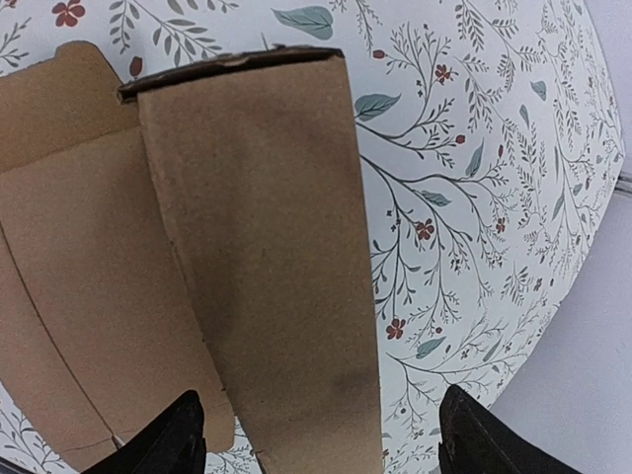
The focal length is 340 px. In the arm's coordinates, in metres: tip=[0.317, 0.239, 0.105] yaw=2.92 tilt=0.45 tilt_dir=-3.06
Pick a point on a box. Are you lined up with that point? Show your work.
Box: pixel (244, 143)
Where the gripper would land: (316, 401)
Offset right in the picture ≈ -0.015 m
Offset up in the picture ≈ 0.077 m
Picture right, in the arm's axes = (cos(yaw), sin(yaw)) = (cos(2.92), sin(2.92)) = (-0.976, 0.220)
Picture up, in the arm's axes = (-sin(yaw), cos(yaw)) = (-0.220, -0.976)
Move = offset right × picture right + offset up × picture up = -0.015 × (-0.976, 0.220) + 0.077 × (-0.220, -0.976) = (-0.002, -0.078) m
Target = tip + move = (0.317, 0.239) + (-0.002, -0.078) = (0.315, 0.161) m
Distance to move = √((-0.002)² + (-0.078)²) = 0.078 m
Lined up (within 0.02 m)? 0.078 ≥ 0.02, so no
